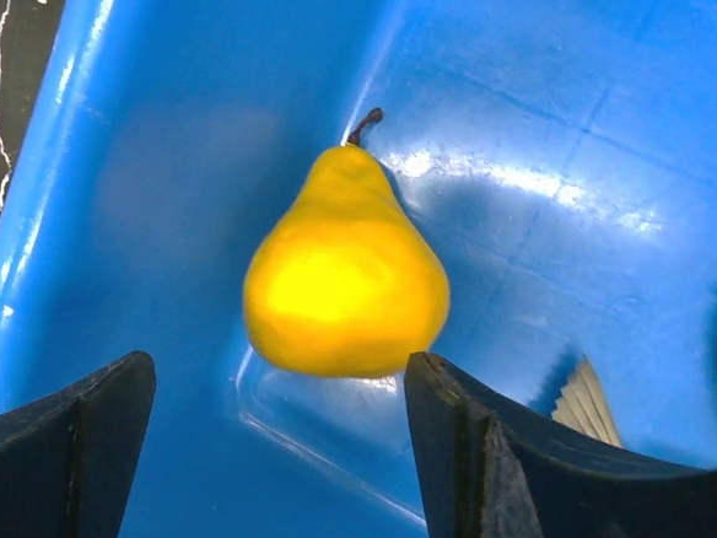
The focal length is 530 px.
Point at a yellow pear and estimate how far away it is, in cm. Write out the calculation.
Position in the image: (344, 289)
Edge pixels: (243, 296), (415, 228)
Apparent size = sqrt((415 - 243)^2 + (296 - 228)^2) = 185 px
True size ≈ 5.9 cm
Depth = focal length * true size / apparent size = 530 * 5.9 / 185 = 16.9 cm
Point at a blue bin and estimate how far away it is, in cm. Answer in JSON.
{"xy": [598, 140], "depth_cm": 19.4}
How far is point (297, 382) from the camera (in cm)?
24.3
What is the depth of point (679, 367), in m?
0.198
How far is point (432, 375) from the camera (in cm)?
12.2
